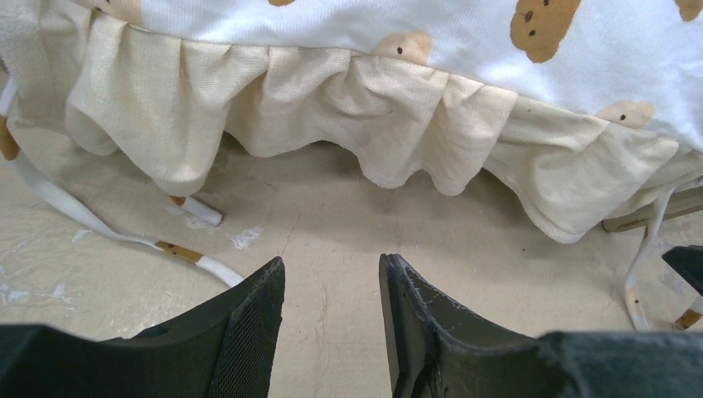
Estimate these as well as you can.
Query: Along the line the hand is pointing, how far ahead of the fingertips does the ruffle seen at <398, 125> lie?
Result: Roughly 91 mm.
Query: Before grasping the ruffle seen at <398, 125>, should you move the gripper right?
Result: Yes.
